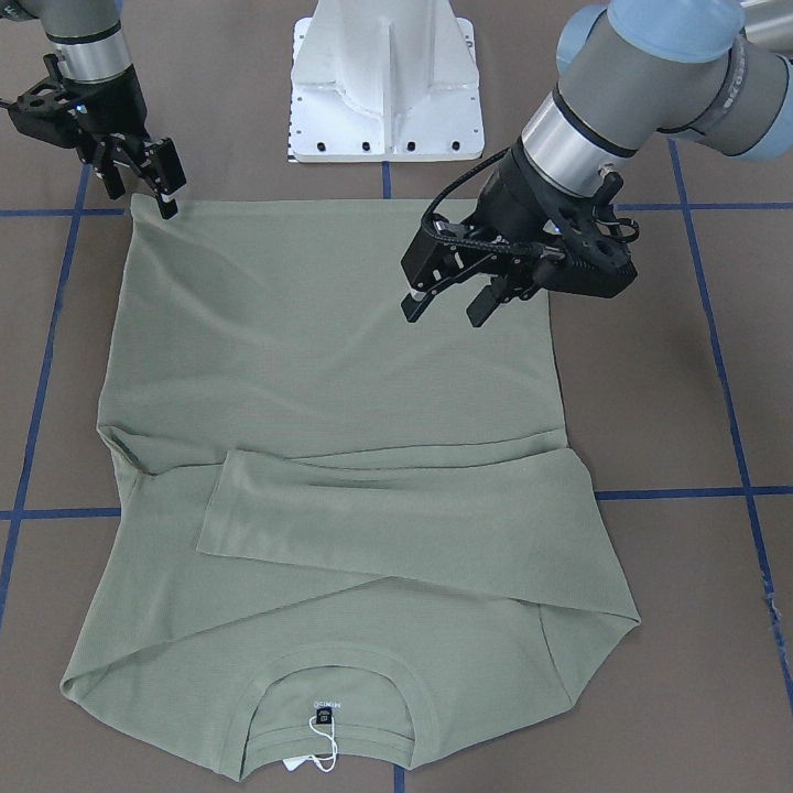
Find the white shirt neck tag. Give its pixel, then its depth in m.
(325, 764), 0.723 m
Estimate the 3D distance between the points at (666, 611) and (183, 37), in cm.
102.6
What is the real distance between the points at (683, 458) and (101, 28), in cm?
76.8
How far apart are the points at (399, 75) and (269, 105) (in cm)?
20.6
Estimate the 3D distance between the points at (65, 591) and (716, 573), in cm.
68.2
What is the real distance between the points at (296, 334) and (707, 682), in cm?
59.2
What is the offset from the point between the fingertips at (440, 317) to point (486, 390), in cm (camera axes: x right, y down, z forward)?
5.3, 6.3, 19.7
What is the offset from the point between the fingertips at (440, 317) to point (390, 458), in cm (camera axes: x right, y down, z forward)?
-5.6, 13.9, 15.5
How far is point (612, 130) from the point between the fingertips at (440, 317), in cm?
23.8
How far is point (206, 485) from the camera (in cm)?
82.1
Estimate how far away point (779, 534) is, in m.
0.841
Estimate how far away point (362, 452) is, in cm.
84.9
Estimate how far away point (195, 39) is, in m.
1.116
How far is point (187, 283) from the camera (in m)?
0.932
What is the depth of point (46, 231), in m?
0.964
